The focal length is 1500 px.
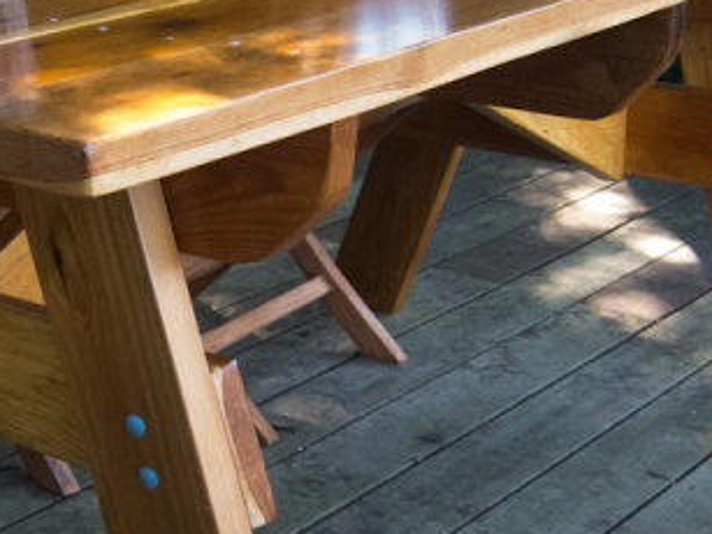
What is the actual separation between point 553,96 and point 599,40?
0.10 m

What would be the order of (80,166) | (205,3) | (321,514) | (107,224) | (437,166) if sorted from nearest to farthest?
1. (80,166)
2. (107,224)
3. (205,3)
4. (321,514)
5. (437,166)

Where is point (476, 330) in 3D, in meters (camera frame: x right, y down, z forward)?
(0.23, 0.12, 2.95)

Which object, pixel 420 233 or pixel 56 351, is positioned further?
pixel 420 233

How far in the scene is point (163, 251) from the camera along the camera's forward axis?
4.29 feet

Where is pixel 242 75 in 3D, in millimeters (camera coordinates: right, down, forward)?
(-97, -162, 1278)

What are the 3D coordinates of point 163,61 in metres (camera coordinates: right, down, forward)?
(-0.17, -0.18, 1.35)

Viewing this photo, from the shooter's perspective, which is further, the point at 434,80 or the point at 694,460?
the point at 694,460

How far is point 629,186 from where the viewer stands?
3.98 meters

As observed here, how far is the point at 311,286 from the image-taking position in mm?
2646

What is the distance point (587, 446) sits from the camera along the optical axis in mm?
2477

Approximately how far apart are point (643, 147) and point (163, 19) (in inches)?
46.1

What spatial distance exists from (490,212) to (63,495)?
1731 millimetres

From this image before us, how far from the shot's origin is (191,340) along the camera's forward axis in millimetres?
1329

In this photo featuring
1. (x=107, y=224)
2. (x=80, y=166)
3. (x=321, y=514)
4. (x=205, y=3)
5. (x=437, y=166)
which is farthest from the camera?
(x=437, y=166)

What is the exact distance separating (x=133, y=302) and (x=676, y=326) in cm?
190

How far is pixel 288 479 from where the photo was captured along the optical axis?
7.61 feet

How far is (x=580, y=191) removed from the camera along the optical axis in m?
3.90

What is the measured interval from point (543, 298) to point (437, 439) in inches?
29.0

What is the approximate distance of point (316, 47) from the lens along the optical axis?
4.57 ft

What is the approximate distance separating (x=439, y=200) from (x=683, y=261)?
74cm

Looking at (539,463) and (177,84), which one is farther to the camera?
(539,463)

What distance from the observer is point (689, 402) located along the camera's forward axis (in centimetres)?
267
